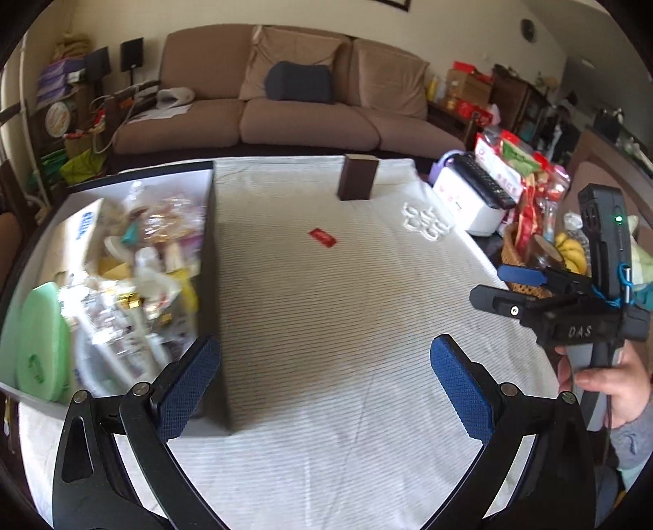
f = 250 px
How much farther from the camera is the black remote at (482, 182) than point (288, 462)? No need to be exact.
0.27m

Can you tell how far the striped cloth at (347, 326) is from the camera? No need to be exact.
0.31m

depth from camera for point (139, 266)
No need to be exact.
0.22m

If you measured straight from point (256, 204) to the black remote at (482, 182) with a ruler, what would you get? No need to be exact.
0.48m

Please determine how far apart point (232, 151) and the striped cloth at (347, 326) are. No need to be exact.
0.95m

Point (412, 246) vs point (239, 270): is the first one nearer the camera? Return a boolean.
false

